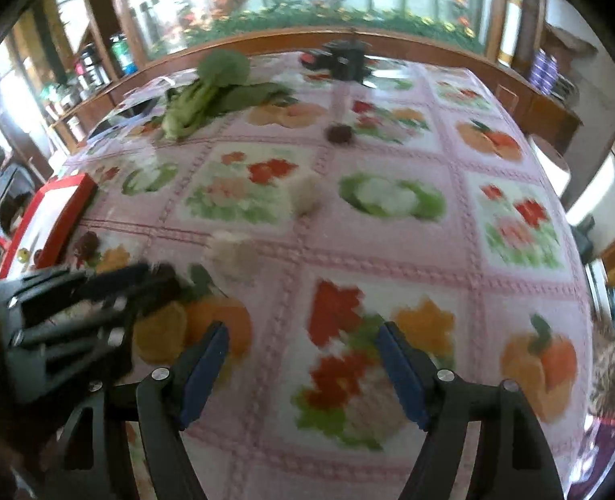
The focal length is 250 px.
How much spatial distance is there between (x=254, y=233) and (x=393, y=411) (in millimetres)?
142

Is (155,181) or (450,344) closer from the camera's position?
(450,344)

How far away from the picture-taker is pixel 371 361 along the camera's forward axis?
12.1 cm

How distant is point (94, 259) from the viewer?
0.171 meters

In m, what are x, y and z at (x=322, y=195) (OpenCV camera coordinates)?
(0.011, -0.041, 0.183)

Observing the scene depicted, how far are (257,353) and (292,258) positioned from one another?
6.3cm

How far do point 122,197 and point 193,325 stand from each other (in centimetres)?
18.1

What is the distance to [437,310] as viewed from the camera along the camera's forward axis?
0.430 ft

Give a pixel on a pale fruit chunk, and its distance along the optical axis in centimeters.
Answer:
(232, 253), 14.3 centimeters

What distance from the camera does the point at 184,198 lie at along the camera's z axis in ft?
0.636

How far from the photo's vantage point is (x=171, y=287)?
138mm

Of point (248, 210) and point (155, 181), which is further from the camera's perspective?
point (155, 181)

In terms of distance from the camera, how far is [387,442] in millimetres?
96

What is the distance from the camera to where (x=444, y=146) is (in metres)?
0.208

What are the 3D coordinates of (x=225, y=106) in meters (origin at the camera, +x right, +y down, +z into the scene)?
(-0.106, -0.190, 0.274)

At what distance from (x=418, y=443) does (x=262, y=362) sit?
100mm

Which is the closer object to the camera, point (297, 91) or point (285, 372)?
point (285, 372)

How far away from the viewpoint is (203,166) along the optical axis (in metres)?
0.214
